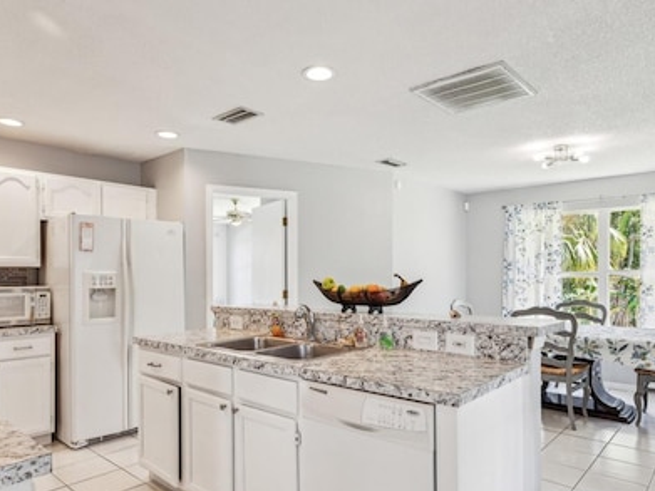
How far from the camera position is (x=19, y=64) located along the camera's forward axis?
2620 mm

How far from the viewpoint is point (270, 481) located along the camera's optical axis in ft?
6.84

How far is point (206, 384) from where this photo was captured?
7.85ft

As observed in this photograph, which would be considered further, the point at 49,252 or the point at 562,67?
the point at 49,252

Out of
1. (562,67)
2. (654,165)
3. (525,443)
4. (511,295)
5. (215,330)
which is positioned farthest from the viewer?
(511,295)

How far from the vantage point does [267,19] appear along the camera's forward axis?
7.11ft

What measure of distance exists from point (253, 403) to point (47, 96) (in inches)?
90.1

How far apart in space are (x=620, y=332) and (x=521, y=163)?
182 cm

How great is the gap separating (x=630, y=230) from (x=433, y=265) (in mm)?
2229

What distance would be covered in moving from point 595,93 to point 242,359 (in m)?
2.58

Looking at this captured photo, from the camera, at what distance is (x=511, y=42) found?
236 cm

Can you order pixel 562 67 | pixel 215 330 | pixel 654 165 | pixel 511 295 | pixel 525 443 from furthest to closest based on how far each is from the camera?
1. pixel 511 295
2. pixel 654 165
3. pixel 215 330
4. pixel 562 67
5. pixel 525 443

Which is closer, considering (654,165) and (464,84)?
(464,84)

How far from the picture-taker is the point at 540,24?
220 cm

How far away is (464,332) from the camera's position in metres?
2.17

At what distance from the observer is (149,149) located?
4.34m

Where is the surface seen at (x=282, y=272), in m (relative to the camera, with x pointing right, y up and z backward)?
(-0.43, -0.27, -4.69)

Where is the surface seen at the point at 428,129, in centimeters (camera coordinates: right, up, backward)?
(77, 87, -378)

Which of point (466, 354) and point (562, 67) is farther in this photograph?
point (562, 67)

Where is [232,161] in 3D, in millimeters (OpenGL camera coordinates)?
(-859, 742, -4492)

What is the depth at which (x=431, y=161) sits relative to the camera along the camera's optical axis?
16.0 ft

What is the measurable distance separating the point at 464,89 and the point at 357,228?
2451mm

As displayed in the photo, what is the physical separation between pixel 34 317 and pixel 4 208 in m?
0.85
